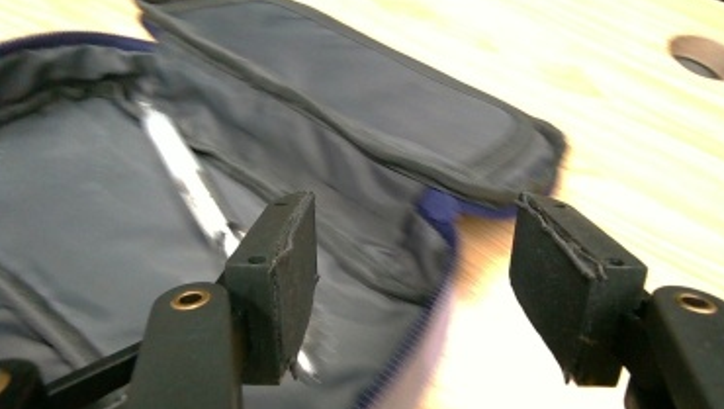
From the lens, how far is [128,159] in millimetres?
194

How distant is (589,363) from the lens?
7.4cm

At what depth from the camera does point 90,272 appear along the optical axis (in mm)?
162

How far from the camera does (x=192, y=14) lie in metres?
0.22

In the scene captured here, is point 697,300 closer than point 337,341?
Yes

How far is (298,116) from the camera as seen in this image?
0.576 ft

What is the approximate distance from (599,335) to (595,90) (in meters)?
0.22

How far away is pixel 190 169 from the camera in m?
0.19

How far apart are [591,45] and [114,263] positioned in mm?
296

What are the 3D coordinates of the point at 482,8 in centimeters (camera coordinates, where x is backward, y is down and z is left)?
(-29.1, -13.5, -8.3)

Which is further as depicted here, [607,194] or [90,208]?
[607,194]

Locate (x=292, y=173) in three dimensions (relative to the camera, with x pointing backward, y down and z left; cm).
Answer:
(-18.6, -1.3, 3.0)

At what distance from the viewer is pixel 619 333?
0.07m

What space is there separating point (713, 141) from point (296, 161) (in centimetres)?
22.8

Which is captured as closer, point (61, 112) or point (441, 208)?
point (441, 208)

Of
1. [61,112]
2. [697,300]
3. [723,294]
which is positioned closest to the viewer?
[697,300]

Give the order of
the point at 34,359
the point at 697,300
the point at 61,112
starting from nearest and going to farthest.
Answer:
the point at 697,300 < the point at 34,359 < the point at 61,112

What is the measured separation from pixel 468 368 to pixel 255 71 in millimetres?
146

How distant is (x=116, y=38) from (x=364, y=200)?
0.475 feet

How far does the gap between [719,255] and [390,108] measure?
164 millimetres

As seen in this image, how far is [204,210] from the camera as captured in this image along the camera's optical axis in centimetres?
17.9

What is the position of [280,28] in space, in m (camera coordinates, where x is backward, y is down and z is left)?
(-0.233, -0.095, 0.044)

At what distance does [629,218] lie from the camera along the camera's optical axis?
0.643ft
